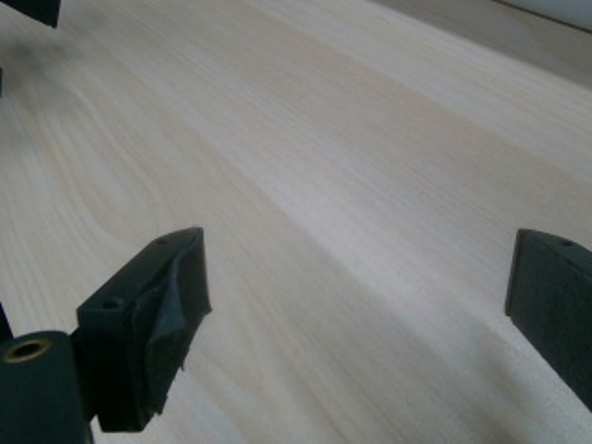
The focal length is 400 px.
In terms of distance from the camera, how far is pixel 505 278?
0.127m

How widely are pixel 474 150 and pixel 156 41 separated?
202 millimetres

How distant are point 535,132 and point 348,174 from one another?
2.94 inches

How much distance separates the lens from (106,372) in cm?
6.5

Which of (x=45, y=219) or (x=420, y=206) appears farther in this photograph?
(x=45, y=219)

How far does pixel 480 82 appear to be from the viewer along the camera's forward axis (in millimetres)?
171

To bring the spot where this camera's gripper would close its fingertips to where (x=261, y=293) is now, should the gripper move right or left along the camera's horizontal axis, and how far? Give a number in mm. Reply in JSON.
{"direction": "left", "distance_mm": 28}

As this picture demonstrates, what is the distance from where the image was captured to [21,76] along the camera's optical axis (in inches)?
10.56

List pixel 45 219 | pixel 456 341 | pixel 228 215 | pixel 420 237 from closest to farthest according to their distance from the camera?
pixel 456 341
pixel 420 237
pixel 228 215
pixel 45 219

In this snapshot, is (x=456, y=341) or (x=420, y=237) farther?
(x=420, y=237)

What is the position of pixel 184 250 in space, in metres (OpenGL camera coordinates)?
(-0.023, -0.006, -0.085)

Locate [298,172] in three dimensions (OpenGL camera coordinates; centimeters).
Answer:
(0.1, 2.1, -17.1)

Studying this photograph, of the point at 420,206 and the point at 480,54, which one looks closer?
the point at 420,206

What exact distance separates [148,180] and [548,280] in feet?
0.550

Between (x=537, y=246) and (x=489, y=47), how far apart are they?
0.137m

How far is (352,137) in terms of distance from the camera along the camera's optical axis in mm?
173

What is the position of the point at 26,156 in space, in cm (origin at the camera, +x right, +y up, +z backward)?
(-14.4, 3.5, -22.4)

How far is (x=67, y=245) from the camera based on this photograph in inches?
7.23

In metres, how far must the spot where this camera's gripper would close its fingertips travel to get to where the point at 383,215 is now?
0.043

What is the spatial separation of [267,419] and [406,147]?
114mm

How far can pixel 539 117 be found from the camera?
154 mm

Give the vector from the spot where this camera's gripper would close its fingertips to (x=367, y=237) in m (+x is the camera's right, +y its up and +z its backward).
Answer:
(0.011, 0.001, -0.036)

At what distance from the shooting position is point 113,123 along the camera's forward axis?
0.221 m

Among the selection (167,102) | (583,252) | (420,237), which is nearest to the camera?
(583,252)

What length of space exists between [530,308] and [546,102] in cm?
11.2

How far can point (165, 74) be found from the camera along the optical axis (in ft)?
0.760

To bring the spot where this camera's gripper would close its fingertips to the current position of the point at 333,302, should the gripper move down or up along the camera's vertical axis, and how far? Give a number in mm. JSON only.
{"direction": "down", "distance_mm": 21}
